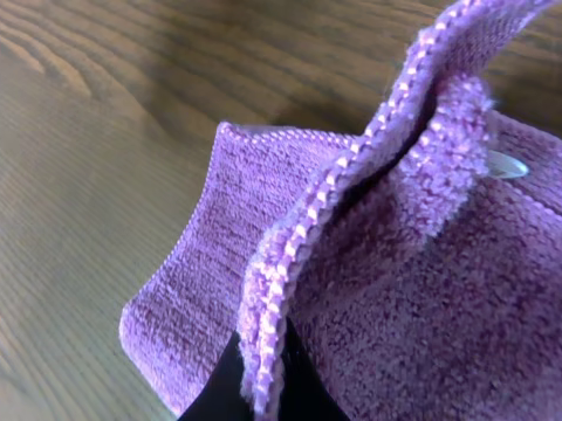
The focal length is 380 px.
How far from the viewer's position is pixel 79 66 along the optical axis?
0.250 meters

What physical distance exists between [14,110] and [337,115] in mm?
251

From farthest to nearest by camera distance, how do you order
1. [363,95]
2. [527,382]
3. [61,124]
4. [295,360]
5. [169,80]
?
1. [61,124]
2. [169,80]
3. [363,95]
4. [527,382]
5. [295,360]

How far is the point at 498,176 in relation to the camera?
0.429 ft

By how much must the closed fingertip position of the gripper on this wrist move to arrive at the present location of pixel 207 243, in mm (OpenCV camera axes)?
(-29, -19, 80)

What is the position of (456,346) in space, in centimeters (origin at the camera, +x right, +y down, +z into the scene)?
(5.8, 4.5, 12.9)

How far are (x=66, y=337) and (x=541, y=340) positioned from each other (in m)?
0.233

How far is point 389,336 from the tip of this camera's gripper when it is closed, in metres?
0.056

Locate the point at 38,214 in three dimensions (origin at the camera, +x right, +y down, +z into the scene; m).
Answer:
(-0.163, 0.003, 0.245)

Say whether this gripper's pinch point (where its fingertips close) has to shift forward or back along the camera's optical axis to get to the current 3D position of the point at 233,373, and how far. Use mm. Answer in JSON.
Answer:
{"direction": "back", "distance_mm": 30}

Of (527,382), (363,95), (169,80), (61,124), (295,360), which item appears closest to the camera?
(295,360)

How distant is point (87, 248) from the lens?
0.726ft

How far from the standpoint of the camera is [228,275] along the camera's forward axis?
0.550 ft

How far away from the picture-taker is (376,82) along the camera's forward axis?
16.6cm

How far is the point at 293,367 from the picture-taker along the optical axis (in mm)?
67

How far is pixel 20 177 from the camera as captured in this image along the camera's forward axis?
25.8cm

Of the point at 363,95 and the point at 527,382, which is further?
the point at 363,95

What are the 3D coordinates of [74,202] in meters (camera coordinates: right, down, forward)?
(-0.131, -0.005, 0.232)

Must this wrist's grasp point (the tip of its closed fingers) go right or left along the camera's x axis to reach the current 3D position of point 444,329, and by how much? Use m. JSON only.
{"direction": "right", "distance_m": 0.060}

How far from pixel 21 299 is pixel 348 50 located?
249 mm

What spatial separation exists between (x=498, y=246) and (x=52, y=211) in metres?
0.247

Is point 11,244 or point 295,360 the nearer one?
point 295,360

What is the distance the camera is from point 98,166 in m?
0.227

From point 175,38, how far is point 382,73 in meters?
0.125

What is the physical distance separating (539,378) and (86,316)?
8.46 inches

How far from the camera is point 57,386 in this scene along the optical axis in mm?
215
